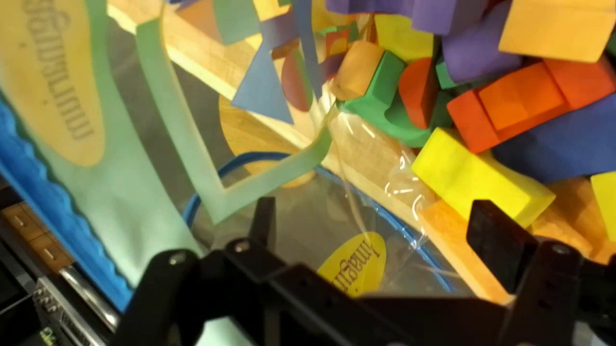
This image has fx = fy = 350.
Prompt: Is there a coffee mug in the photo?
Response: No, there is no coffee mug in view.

Prompt: camera to the green block seen at column 397, row 122 distance pls
Use metres.
Response: 0.267 m or so.

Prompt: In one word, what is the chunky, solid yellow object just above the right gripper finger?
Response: Block

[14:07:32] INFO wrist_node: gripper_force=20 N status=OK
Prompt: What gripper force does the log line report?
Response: The log line reports a gripper force of 20 N.

Prompt: I need to know if the chunky yellow block seen at column 477, row 176 is closer than 0.3 m to the camera. Reply YES or NO.
Response: YES

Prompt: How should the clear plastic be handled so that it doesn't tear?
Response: Pinch it gently and lift it slowly, without letting it snag on the gripper.

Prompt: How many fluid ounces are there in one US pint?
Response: 16 fluid ounces

